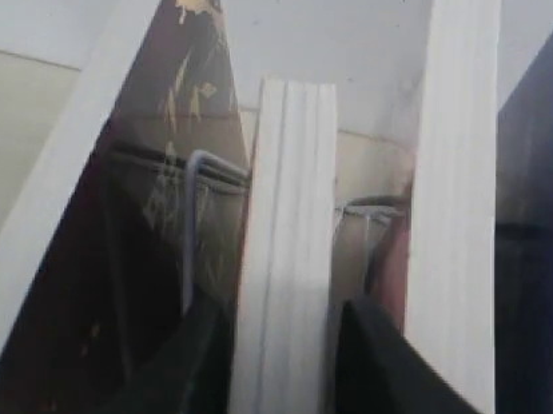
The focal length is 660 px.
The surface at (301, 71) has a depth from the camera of 14.4 inches.
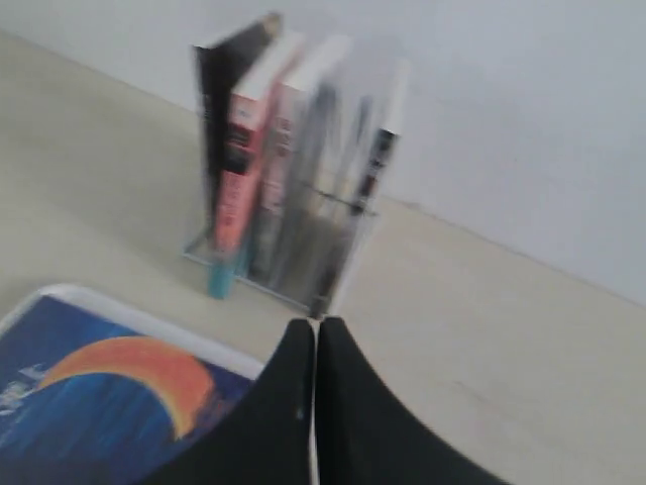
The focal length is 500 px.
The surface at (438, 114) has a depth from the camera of 22.5 inches.
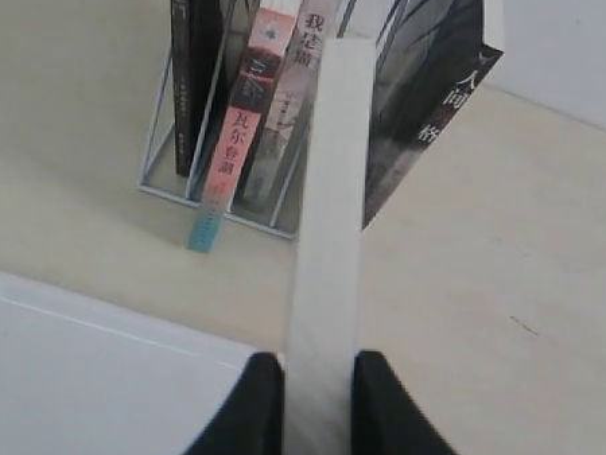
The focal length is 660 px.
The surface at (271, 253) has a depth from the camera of 18.2 inches.
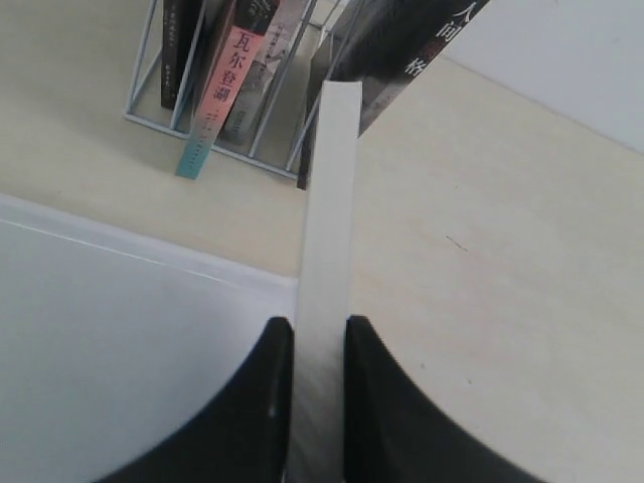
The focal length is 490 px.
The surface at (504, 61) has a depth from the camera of 21.4 inches.
